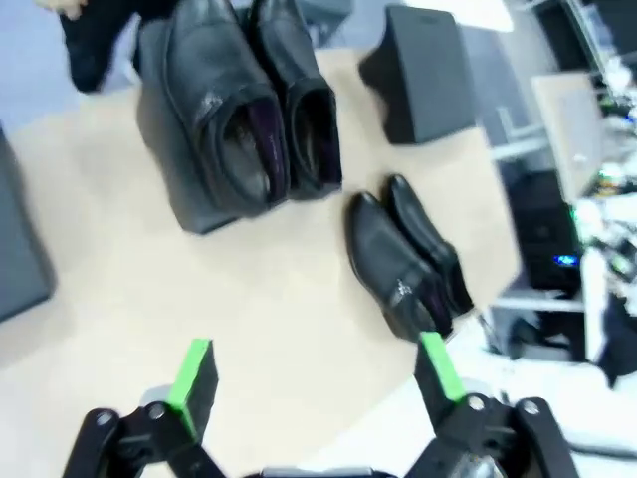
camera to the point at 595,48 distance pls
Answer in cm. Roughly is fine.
about 241 centimeters
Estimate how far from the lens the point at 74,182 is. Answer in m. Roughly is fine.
about 0.36 meters
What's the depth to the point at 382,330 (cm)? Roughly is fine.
about 59 centimeters
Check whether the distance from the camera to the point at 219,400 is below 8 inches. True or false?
false
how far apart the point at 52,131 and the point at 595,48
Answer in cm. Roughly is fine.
about 413 centimeters
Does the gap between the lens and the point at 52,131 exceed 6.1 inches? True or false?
true
